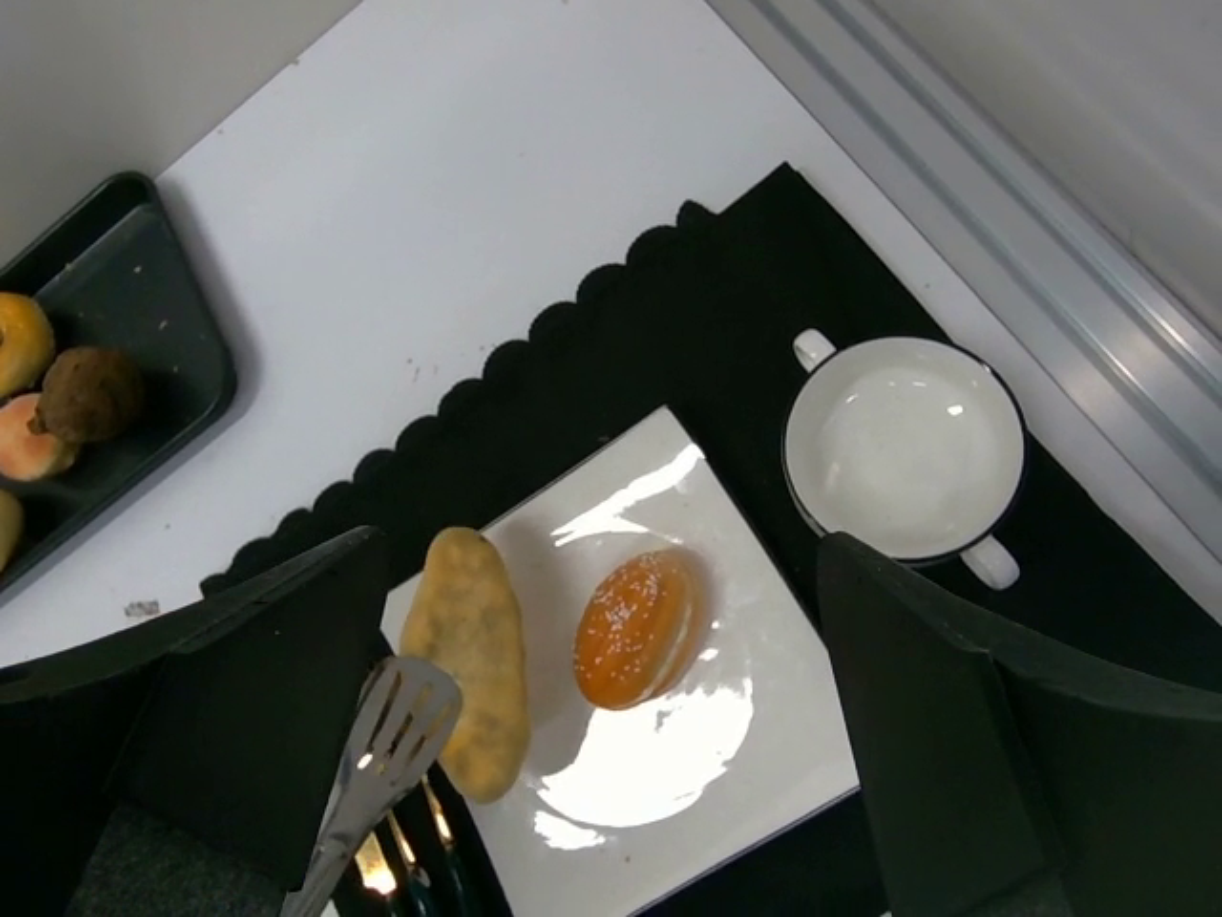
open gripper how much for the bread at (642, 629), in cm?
7.1cm

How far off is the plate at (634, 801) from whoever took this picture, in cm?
38.3cm

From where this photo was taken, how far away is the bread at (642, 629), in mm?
360mm

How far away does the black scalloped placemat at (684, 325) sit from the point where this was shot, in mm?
437mm

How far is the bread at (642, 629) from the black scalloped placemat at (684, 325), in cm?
17.8cm

